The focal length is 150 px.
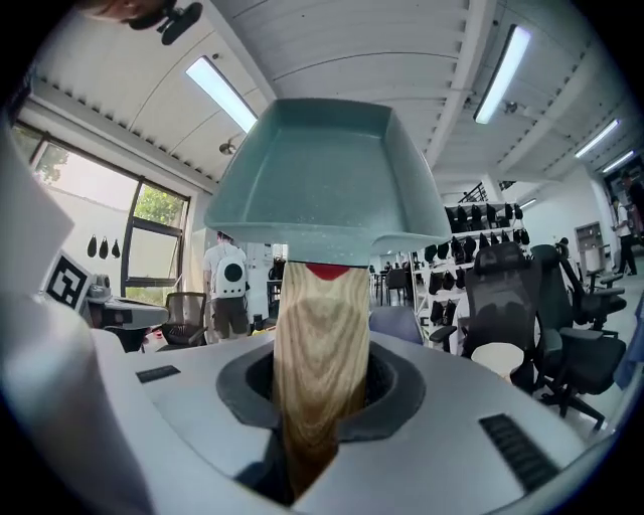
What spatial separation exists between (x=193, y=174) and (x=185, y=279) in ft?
5.60

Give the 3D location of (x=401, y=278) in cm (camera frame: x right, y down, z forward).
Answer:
(160.0, 49.2, 290.9)

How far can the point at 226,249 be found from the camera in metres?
1.51

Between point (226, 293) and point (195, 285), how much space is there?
978 mm

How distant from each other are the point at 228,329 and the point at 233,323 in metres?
0.08

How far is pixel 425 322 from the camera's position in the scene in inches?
79.00

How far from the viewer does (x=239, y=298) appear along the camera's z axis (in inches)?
60.00

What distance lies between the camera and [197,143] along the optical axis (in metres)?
1.44

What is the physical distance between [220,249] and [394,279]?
9.864 ft

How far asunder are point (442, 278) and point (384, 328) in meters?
1.25

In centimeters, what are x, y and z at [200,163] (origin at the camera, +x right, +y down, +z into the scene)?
(-193.0, -142.7, 181.3)

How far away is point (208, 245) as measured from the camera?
189.5 cm

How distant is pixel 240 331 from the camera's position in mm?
1493

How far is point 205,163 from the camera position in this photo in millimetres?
1844

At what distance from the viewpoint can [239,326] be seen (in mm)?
1489

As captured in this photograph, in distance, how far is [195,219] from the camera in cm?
209.0

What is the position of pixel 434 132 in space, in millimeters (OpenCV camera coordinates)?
(1558, -1720, 1530)
